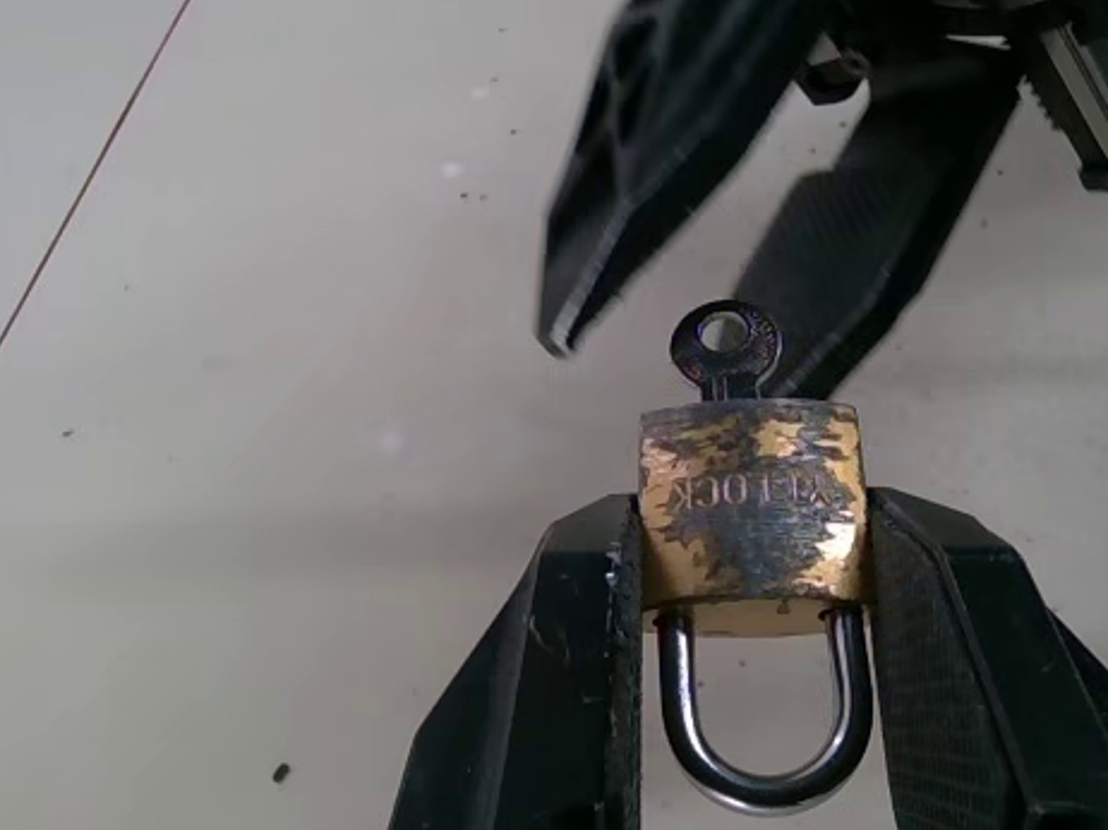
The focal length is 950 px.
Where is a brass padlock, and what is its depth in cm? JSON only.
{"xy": [754, 512], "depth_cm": 9.2}
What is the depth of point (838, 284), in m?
0.126
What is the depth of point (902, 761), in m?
0.087
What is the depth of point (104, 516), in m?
0.190
